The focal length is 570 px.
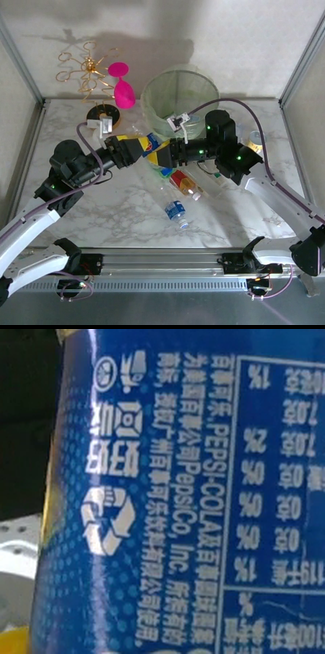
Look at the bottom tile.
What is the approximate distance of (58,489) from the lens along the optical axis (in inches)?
3.00

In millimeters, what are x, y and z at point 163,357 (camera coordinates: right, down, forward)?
(0, -16, 65)

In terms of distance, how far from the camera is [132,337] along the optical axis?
0.067 metres

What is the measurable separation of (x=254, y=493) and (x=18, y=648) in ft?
0.145

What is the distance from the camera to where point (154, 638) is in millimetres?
65

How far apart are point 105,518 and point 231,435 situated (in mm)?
18

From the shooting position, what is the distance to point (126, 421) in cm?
6.7

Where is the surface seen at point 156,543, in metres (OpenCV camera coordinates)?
(-0.001, 0.006, 0.066)

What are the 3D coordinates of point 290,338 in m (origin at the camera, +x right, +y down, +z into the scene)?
(0.015, -0.018, 0.063)

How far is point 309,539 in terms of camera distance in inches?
2.51

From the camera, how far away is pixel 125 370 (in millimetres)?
67

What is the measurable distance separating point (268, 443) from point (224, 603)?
18mm

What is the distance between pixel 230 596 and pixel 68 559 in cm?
2.1

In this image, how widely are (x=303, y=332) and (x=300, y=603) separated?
3.1cm

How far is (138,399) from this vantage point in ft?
0.219

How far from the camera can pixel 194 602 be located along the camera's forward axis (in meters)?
0.064

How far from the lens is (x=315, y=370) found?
0.207 ft

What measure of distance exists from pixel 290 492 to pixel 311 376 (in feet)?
0.044
